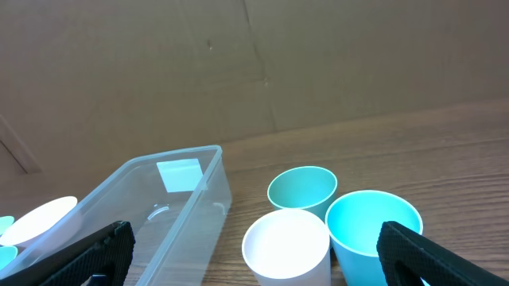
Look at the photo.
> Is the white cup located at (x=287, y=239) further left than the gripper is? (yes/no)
no
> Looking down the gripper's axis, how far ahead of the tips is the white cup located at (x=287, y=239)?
around 10.6 cm
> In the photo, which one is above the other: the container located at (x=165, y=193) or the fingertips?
the container located at (x=165, y=193)
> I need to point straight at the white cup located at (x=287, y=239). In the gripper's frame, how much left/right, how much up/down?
right by 3.2 cm, then down by 10.9 cm
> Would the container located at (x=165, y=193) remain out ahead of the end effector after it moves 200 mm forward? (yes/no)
yes
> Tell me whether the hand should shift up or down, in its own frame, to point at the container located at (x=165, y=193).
down
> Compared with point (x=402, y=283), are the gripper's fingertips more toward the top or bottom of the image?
top
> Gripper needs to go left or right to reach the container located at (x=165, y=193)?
left
